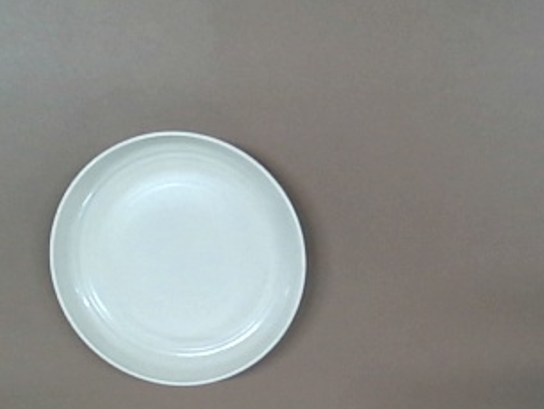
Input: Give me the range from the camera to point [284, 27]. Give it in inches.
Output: Roughly 21.0 inches from the viewpoint.
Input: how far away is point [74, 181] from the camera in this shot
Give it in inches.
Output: Around 21.0 inches.
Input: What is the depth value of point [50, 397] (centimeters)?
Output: Looks like 57.9 centimeters.
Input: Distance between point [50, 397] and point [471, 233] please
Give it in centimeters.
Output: Just about 37.6 centimeters.
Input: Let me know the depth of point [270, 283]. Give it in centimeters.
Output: Depth: 54.4 centimeters.
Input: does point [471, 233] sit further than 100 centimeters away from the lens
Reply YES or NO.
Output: NO
